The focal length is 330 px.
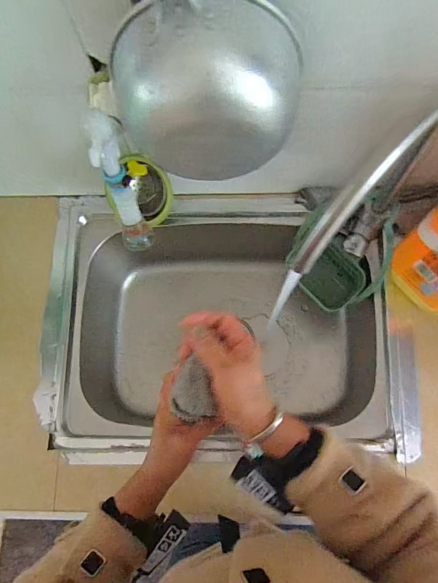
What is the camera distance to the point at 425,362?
0.537 meters

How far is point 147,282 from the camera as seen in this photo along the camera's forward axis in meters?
0.790

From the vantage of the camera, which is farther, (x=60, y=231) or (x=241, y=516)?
(x=60, y=231)

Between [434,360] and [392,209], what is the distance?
0.845 feet

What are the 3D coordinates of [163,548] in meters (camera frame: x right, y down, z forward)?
(-0.065, 0.293, 0.338)

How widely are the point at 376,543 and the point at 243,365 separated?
0.665 ft

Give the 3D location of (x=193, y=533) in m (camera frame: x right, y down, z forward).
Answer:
(-0.041, 0.372, 0.456)

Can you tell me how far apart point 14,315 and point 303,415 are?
59.7cm

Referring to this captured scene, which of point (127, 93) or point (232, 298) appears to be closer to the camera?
point (127, 93)

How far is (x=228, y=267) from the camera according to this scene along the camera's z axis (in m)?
0.815

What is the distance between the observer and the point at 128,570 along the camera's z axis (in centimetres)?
30.9

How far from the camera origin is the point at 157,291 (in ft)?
2.611

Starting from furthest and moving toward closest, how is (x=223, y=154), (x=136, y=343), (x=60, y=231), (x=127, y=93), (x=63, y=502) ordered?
(x=136, y=343)
(x=60, y=231)
(x=63, y=502)
(x=223, y=154)
(x=127, y=93)

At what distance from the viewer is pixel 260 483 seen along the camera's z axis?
1.000 ft

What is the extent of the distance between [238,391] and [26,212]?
1.942 feet

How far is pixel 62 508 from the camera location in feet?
1.650

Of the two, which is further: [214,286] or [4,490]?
[214,286]

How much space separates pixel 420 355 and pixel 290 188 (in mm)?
376

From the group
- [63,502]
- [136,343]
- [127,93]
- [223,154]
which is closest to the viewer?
[127,93]

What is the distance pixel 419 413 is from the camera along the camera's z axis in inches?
20.11

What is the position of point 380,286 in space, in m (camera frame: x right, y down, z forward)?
(0.290, -0.005, 0.598)

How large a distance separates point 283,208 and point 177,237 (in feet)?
0.831

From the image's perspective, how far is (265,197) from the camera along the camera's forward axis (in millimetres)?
671
